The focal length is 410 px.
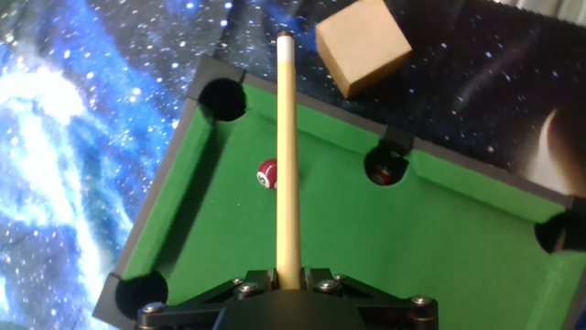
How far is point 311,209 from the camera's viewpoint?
0.34 meters

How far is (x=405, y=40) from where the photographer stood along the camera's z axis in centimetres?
33.8

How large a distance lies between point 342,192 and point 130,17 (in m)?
0.28

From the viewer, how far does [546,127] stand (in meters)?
0.38

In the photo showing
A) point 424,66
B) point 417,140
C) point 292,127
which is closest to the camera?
point 292,127

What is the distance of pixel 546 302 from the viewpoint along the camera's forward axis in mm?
316

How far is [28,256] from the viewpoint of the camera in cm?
40.4

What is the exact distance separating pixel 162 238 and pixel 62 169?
0.15m

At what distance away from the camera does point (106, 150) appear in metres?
0.41

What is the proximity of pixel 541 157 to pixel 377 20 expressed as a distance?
0.20m

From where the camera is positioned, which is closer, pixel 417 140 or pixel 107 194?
pixel 417 140

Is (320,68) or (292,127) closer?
(292,127)

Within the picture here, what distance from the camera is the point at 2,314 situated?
1.322 ft

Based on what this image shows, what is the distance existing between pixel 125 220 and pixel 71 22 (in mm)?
207

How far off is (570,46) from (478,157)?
0.14 meters

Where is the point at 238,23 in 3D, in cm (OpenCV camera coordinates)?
(-5.6, -13.5, 40.7)

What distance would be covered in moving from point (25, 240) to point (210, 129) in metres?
0.23

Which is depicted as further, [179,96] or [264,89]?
[179,96]

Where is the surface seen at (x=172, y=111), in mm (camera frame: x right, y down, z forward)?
(-121, -49, 406)

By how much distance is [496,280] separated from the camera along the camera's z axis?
0.33 metres

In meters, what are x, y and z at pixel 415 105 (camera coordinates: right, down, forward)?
(0.112, -0.052, 0.389)

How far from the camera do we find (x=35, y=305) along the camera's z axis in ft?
1.32

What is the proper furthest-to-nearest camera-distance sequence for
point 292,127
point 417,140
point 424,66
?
point 424,66, point 417,140, point 292,127
